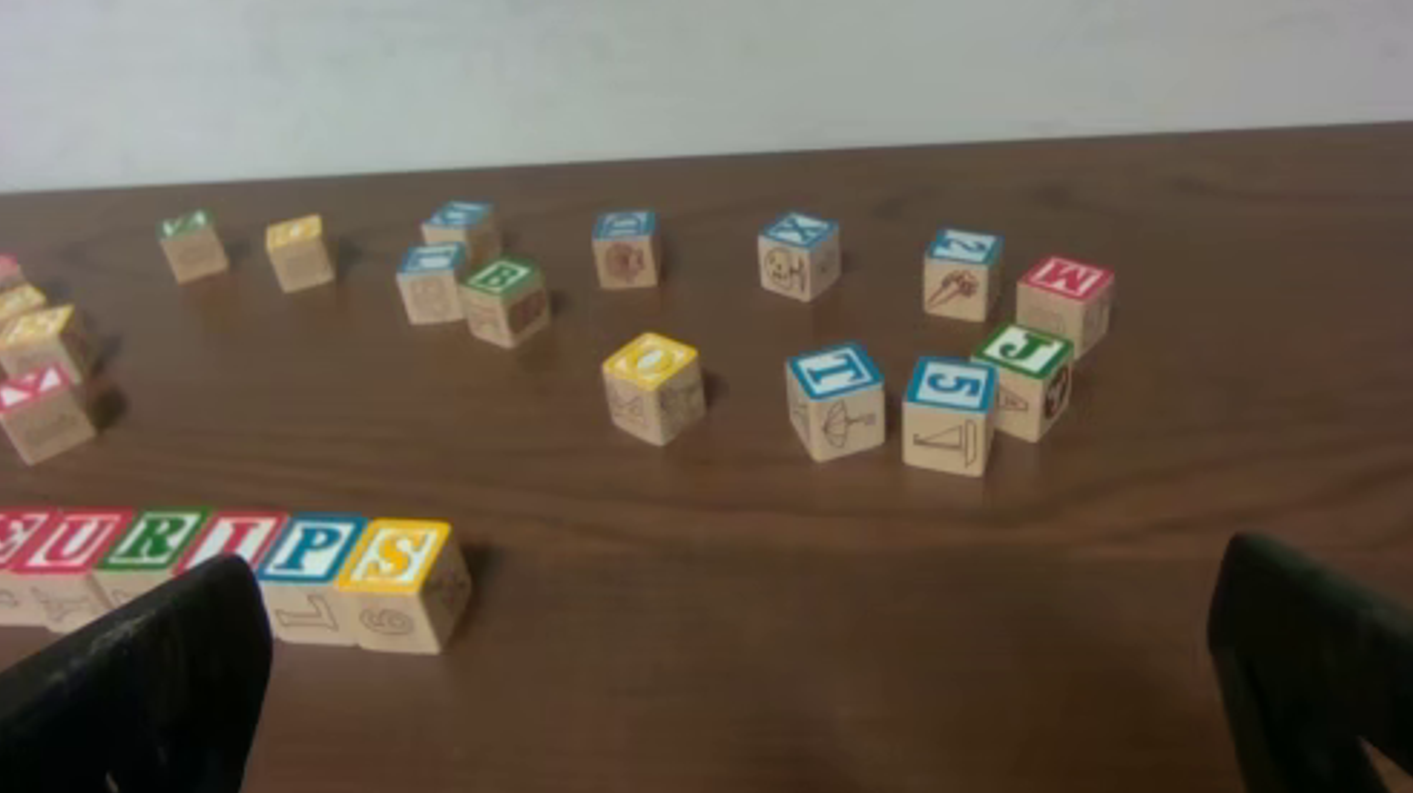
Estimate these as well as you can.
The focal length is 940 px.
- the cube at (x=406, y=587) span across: 0.04 m
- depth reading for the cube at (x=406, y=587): 0.29 m
